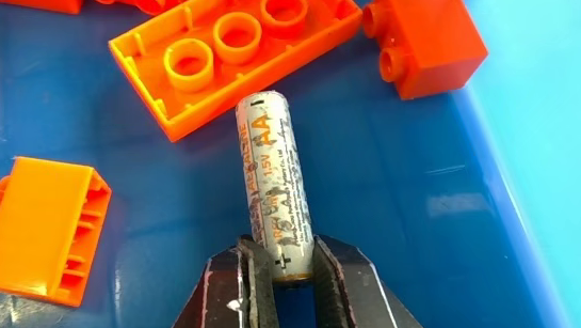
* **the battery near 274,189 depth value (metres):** 0.095
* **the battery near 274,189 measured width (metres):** 0.013
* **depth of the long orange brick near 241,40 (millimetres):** 117
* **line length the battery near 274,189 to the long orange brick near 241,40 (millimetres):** 49
